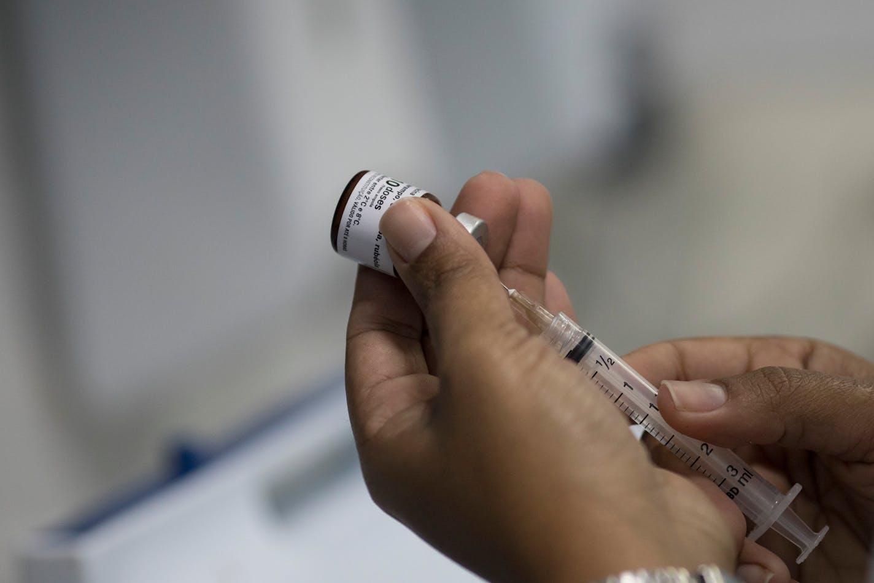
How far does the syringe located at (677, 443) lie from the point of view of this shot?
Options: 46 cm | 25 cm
25 cm

